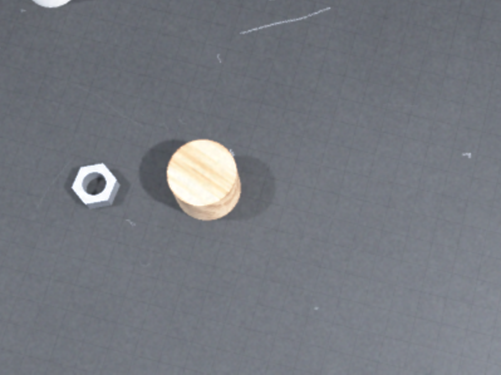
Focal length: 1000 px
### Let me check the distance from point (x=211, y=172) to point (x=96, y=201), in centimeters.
6.3 cm

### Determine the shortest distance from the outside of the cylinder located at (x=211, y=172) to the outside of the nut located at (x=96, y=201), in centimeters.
2.9 cm

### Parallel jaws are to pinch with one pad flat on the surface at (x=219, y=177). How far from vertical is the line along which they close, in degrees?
0 deg

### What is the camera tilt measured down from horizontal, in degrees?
73 deg

